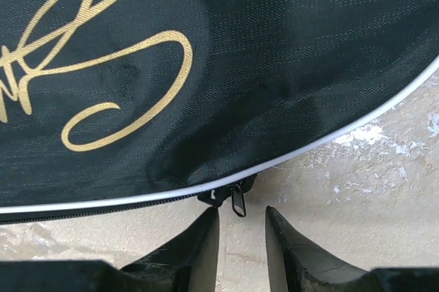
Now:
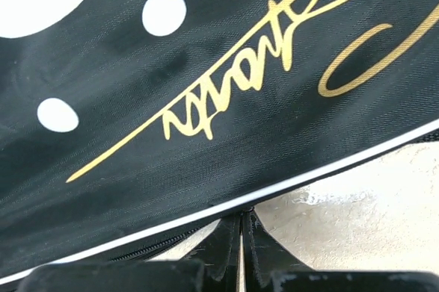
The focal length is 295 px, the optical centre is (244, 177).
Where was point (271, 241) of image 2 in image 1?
on the gripper
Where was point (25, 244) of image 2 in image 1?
out of view
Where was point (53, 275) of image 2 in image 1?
on the gripper
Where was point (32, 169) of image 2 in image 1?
out of view
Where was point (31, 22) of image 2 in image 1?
out of view
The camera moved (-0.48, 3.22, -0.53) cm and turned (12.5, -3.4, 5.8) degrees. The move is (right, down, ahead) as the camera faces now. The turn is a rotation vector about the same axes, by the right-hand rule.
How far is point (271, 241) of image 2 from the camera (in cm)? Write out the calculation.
Match in image 1: it moves with the camera, so can't triangulate
Depth by eye ~ 9.8 cm
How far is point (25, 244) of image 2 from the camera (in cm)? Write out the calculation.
Match in image 1: out of view, so can't triangulate
Depth by eye ~ 15.8 cm
